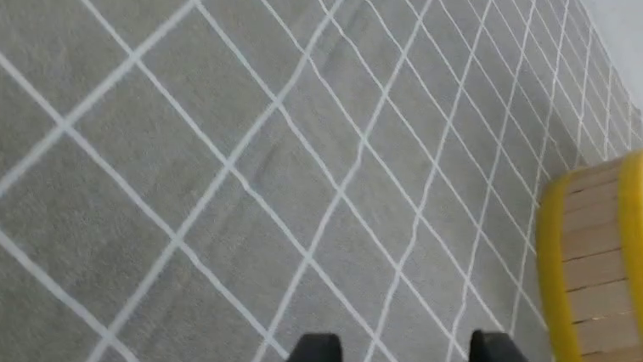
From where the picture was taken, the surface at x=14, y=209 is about 204 millimeters away.
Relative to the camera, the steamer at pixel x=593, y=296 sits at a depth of 433 millimeters.
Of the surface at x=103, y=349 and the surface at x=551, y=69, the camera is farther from the surface at x=551, y=69.
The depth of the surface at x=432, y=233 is 372 millimeters.
